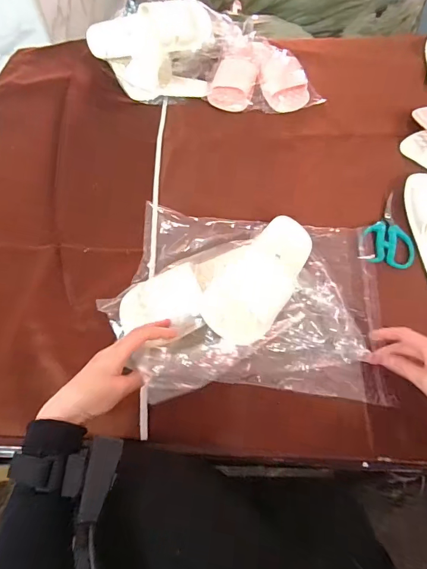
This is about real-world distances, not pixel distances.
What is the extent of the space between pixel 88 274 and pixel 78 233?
89mm

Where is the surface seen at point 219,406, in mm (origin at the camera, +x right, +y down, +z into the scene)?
(7, 167, 538)

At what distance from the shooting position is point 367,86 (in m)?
0.920

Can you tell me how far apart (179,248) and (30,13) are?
123.8 centimetres

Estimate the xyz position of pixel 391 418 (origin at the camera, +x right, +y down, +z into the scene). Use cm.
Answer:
(22.3, 16.8, 50.3)

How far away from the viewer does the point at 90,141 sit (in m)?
0.766

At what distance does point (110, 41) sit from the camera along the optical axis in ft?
2.651

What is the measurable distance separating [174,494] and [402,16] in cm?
211.2

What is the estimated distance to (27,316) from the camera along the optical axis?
57.9 centimetres

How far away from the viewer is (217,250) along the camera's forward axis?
0.566 metres

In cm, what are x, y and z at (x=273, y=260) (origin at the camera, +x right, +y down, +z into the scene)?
(8.8, -3.8, 56.8)

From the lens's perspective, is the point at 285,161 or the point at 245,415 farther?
the point at 285,161

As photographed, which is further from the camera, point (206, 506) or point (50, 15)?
point (50, 15)

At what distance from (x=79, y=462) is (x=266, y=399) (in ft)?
0.895

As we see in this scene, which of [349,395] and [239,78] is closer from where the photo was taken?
[349,395]

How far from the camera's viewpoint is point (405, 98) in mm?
884

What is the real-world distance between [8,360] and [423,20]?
1597 mm

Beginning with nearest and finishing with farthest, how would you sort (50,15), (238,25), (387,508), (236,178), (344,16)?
(387,508), (236,178), (238,25), (50,15), (344,16)

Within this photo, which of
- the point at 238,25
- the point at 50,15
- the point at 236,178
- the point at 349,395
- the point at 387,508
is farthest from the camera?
the point at 50,15

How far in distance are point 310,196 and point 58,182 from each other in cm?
48.8

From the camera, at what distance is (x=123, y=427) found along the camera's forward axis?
1.637 ft

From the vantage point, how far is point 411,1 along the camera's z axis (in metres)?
1.713

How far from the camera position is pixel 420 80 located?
0.878m
